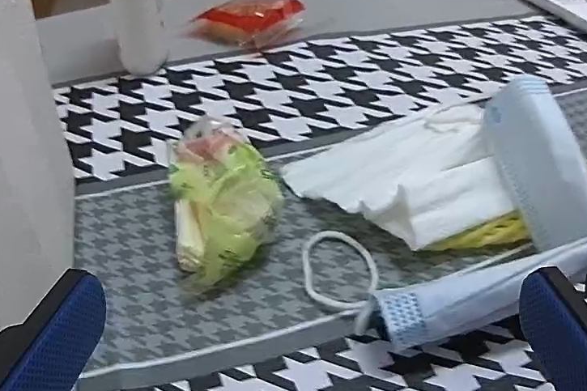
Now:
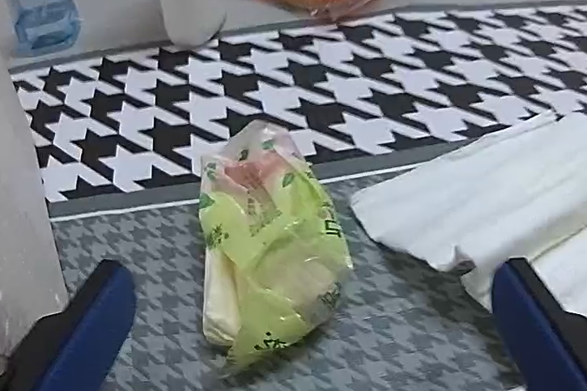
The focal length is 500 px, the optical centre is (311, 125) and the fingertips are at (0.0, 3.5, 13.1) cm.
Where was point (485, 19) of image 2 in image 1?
[382, 41]
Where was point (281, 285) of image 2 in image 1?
[234, 212]
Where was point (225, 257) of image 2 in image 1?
[191, 202]
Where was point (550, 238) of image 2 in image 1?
[433, 183]
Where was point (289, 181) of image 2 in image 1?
[233, 150]
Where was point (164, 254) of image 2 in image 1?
[141, 218]
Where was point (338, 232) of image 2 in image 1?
[271, 178]
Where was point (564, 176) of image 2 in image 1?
[445, 145]
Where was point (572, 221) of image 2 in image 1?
[450, 172]
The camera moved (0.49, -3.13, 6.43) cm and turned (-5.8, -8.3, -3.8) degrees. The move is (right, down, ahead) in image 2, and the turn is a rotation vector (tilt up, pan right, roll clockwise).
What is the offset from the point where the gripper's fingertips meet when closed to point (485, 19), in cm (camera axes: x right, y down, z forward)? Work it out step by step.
In image 1: (382, 41)
Lens distortion: too large to triangulate
Depth ≈ 30.7 cm
Right of the camera ≈ 11.3 cm
Down from the camera ≈ -6.9 cm
Offset = (right, down, depth) - fingertips = (11.3, -6.9, 30.7) - (0.0, 3.5, 13.1) = (11.3, -10.4, 17.6) cm
Would closing now pinch that exact spot? no
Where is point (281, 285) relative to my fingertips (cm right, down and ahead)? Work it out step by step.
In image 1: (234, 212)
Lens distortion: small
Without the rotation = (234, 212) rotated by (5.8, 8.3, 3.8) degrees = (304, 157)
Shift in y = 157 - 285 = -128 px
Pixels from centre = 157 - 125 = 32 px
Depth = (focal length · move down - pixels from centre · move ahead) / shift = (500 · (-3.13) - 32 · 6.43) / (-128) = (-1565 - 205.76) / (-128) = -1770.76 / (-128) = 13.8 cm
Right of the camera ≈ -0.9 cm
Down from the camera ≈ 4.6 cm
Offset = (right, down, depth) - fingertips = (-0.9, 4.6, 13.8) - (0.0, 3.5, 13.1) = (-0.9, 1.1, 0.7) cm
Would closing now pinch that exact spot? maybe
